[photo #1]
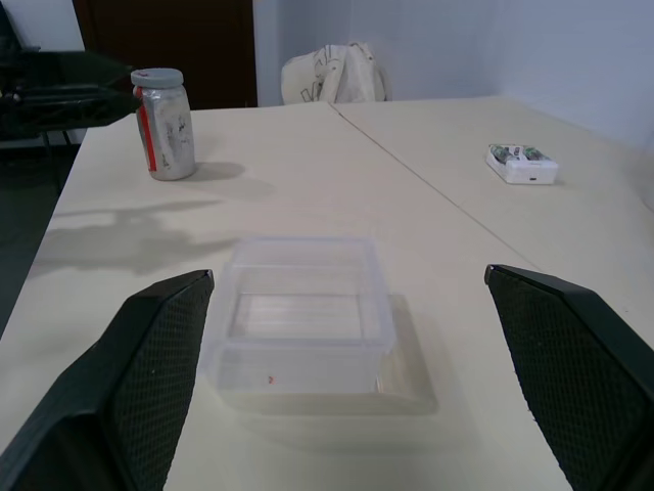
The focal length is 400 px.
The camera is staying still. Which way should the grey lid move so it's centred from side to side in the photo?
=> Right
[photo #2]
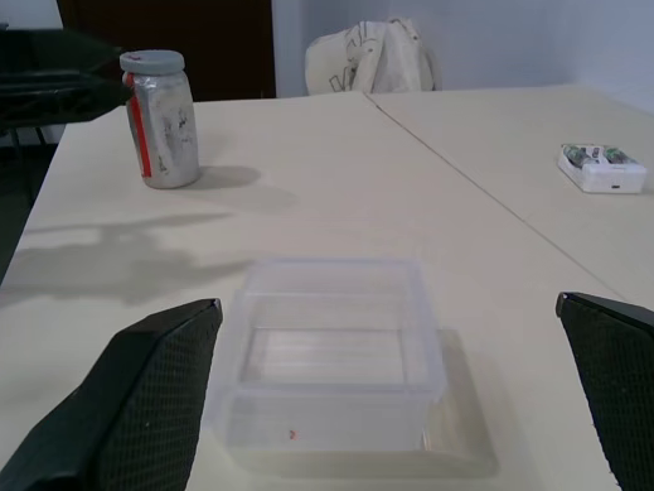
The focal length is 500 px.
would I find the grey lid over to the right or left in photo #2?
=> Left
